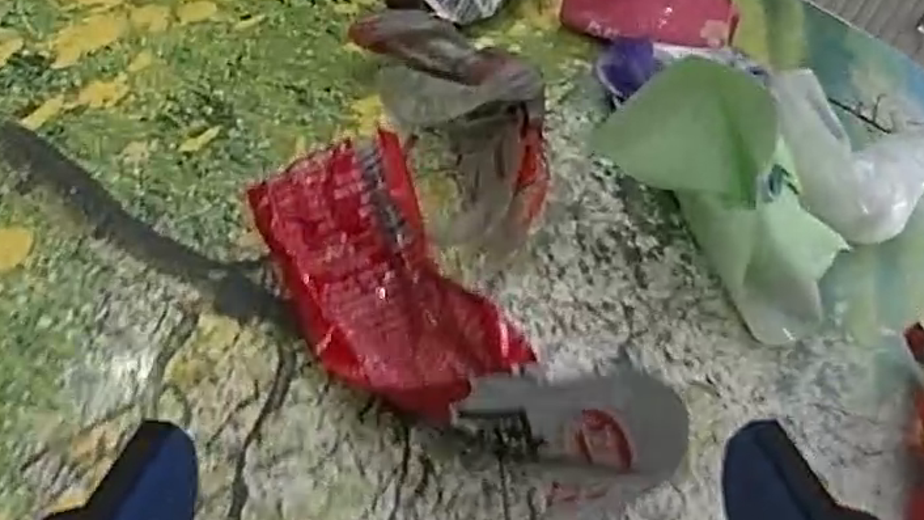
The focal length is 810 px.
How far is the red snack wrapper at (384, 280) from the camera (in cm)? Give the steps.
True size ≈ 3.5 cm
Endpoints: (305, 332), (431, 251)
Size in the image = √((431 − 305)² + (332 − 251)²) = 150 px
Depth = focal length × true size / size in the image = 810 × 3.5 / 150 = 18.9 cm
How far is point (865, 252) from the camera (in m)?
0.28
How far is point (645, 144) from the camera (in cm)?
22.6
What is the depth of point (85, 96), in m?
0.21
